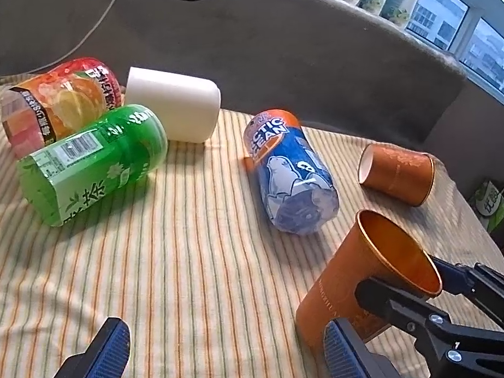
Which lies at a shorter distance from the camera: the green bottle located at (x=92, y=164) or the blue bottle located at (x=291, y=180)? The green bottle.
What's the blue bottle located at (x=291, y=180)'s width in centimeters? 5.9 centimetres.
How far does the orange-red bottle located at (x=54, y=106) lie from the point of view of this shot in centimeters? 23.1 centimetres.
